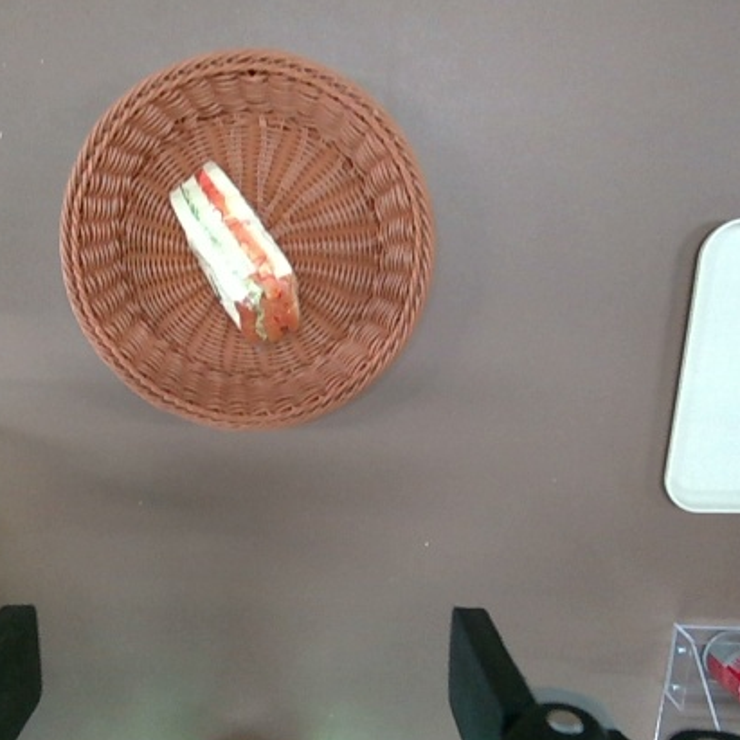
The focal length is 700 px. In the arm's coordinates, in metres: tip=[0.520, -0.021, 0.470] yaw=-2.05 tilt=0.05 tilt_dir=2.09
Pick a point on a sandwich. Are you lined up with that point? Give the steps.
Sandwich: at (234, 251)
Where the gripper would land: (299, 344)
Error right in the picture ≈ -0.044 m
Error up in the picture ≈ 0.082 m
Picture right, in the arm's axes = (cos(yaw), sin(yaw)) = (cos(-2.05), sin(-2.05)) = (-0.461, -0.887)
Picture up, in the arm's axes = (-sin(yaw), cos(yaw)) = (0.887, -0.461)
Move = error right * picture right + error up * picture up = -0.044 * (-0.461, -0.887) + 0.082 * (0.887, -0.461) = (0.093, 0.001) m
Goal = tip + move = (0.520, -0.021) + (0.093, 0.001) = (0.613, -0.020) m
Distance to move = sqrt(0.093^2 + 0.001^2) = 0.093 m
Lined up (within 0.02 m)? 0.093 >= 0.02, so no
